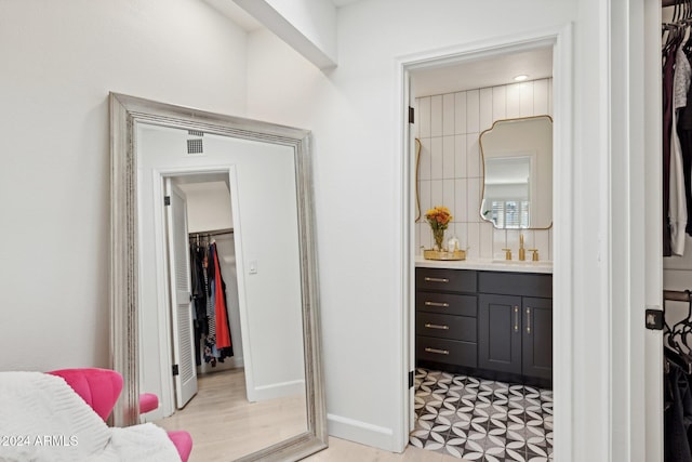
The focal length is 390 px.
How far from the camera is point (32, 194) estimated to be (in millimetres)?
1367

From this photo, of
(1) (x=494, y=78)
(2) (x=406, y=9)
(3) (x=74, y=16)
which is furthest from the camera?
(1) (x=494, y=78)

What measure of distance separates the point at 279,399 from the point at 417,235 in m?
2.24

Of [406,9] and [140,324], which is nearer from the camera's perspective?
[140,324]

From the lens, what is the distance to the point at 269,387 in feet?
6.77

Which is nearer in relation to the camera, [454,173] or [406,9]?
[406,9]

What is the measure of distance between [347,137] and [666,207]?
1.51 m

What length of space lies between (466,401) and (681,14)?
8.02ft

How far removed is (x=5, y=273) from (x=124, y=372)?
0.55 meters

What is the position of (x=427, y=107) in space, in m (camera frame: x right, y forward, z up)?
(0.81, 3.81, 1.22)

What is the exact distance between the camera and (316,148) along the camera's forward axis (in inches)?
92.7

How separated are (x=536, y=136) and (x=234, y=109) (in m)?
2.55

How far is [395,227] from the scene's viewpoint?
2115mm

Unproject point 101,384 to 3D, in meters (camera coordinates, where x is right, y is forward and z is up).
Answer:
(-0.81, 1.28, -0.51)

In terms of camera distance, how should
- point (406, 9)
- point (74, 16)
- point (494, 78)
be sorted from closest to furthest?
1. point (74, 16)
2. point (406, 9)
3. point (494, 78)

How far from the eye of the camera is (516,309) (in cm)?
294

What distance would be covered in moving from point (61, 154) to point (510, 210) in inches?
129

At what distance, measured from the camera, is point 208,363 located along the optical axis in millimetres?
1875

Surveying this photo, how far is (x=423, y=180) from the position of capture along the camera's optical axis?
12.6ft

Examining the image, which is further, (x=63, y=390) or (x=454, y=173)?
(x=454, y=173)

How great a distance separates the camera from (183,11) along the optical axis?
2.06 metres

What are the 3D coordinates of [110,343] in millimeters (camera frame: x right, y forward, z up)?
(-915, 1501, -438)

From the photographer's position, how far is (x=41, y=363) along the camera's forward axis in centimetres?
138
